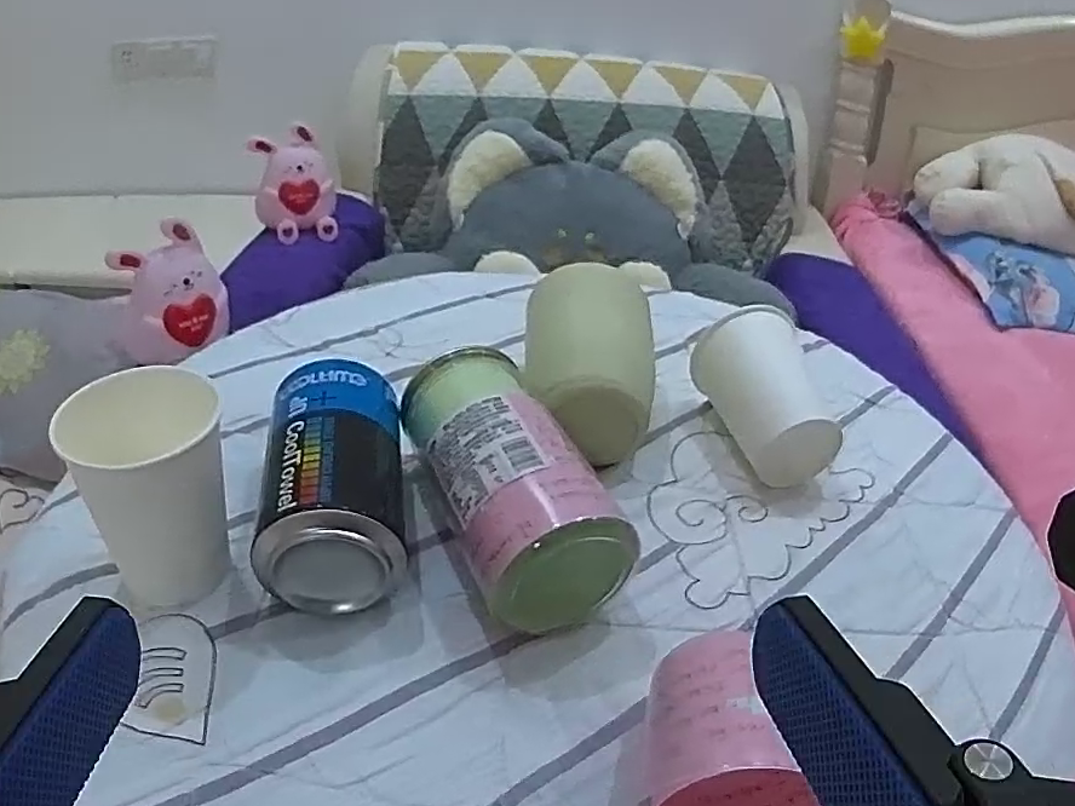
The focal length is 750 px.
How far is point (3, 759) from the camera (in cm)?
6.7
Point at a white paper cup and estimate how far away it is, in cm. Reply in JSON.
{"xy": [145, 482], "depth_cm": 26.5}
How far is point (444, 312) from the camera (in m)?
0.538
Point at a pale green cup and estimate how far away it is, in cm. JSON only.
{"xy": [587, 362], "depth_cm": 38.1}
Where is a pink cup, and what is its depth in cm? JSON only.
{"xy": [718, 749], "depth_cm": 19.8}
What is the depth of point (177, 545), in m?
0.290
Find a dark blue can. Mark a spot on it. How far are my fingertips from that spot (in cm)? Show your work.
Where the fingertips would meet: at (440, 582), depth ≈ 13.1 cm
Dark blue can: at (331, 485), depth ≈ 29.3 cm
Forward = object depth − fingertip depth = 29.3 − 13.1 = 16.2 cm
Right of the fingertips ≈ -4.4 cm
Down from the fingertips ≈ 0.4 cm
Straight-line distance = √(forward² + right² + down²) = √(16.2² + (-4.4)² + 0.4²) = 16.8 cm
